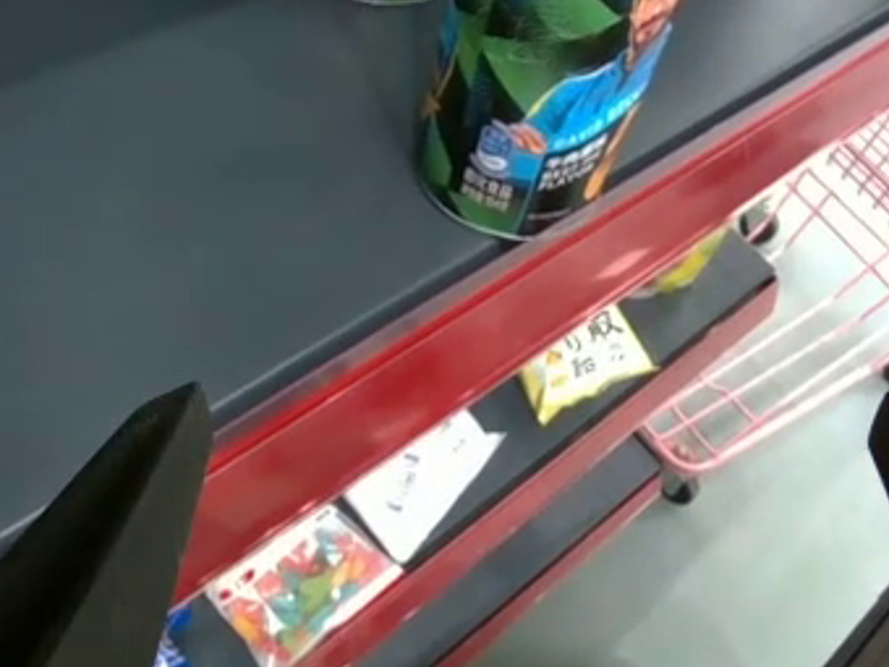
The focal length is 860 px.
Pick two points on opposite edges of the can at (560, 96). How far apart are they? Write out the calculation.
Physical size ≈ 6.1 cm
Edge pixels: (437, 67), (633, 113)
Size in pixels = √((633 - 437)² + (113 - 67)²) = 201 px
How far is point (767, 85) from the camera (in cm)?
35.1
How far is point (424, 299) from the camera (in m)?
0.272
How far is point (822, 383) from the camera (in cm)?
157.8
